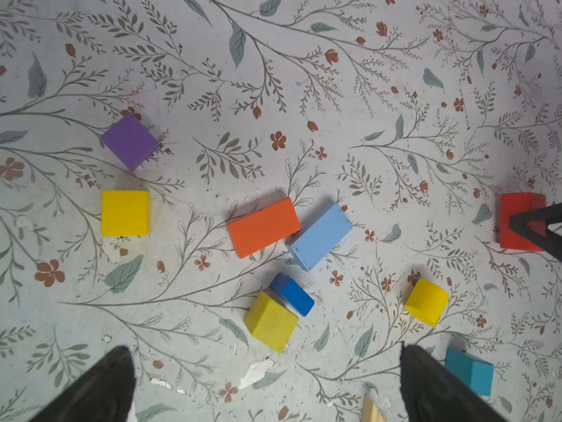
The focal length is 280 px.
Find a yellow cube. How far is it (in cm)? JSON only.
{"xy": [270, 321], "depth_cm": 22.3}
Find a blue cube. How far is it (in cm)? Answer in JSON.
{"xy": [471, 368], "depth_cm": 27.9}
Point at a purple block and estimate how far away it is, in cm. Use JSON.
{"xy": [130, 139], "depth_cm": 21.8}
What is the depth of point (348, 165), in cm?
28.9
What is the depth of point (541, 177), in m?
0.372
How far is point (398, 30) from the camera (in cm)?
32.1
